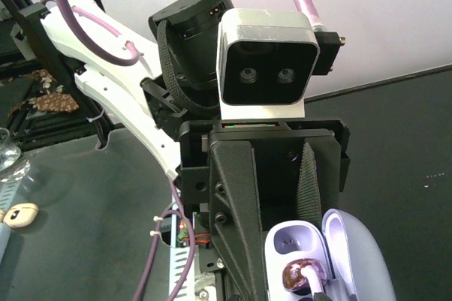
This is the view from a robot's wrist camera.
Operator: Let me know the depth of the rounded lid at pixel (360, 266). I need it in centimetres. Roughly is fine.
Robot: That's 13 centimetres.
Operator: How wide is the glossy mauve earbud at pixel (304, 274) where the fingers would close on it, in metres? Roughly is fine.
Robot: The glossy mauve earbud at pixel (304, 274): about 0.01 metres.
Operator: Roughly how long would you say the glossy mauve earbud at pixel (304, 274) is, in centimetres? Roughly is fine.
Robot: Somewhere around 2 centimetres.
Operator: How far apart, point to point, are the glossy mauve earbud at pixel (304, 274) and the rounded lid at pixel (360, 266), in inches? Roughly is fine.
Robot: Approximately 1 inch.
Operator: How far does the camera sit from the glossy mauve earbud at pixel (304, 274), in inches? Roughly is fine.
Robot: 5 inches or so.
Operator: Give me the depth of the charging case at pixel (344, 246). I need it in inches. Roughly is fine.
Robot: 5 inches or so.
